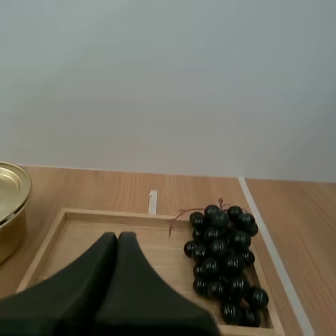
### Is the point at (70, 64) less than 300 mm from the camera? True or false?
false

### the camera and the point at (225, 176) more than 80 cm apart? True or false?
false

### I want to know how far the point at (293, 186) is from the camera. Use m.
The z-distance from the camera to the point at (293, 186) is 0.520 m.

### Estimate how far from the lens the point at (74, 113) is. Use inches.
In camera coordinates, the point at (74, 113) has a depth of 18.2 in.

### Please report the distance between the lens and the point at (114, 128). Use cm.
The range from the camera to the point at (114, 128) is 47.9 cm.

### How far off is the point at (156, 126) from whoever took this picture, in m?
The estimated depth of the point at (156, 126) from the camera is 0.478 m.

